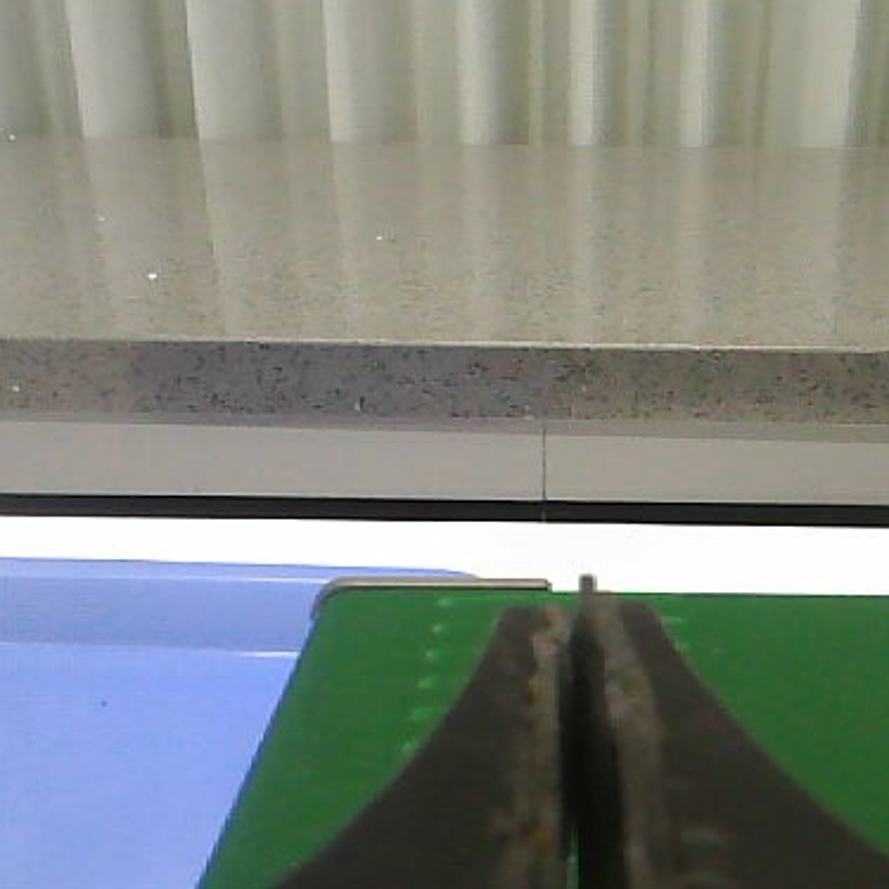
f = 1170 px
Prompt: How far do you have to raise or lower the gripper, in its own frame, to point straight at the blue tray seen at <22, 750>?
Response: 182 millimetres down

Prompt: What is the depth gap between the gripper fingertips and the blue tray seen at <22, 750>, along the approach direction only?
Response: about 253 millimetres

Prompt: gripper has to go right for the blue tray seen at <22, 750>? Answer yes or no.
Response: no

